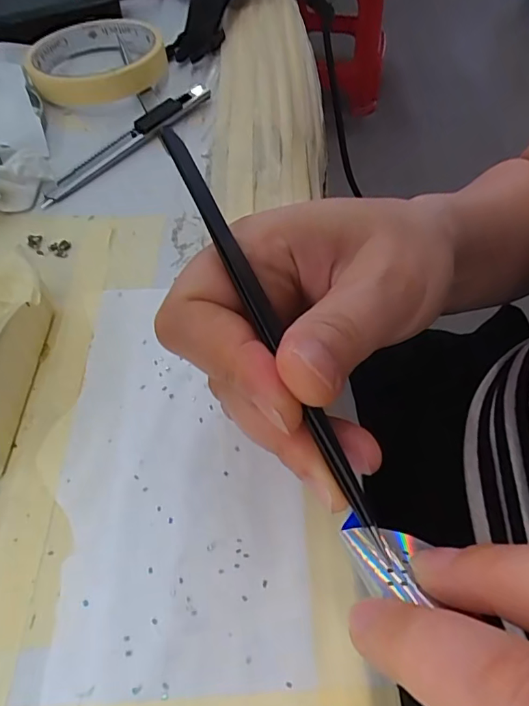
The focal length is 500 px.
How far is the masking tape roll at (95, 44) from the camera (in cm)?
32.7
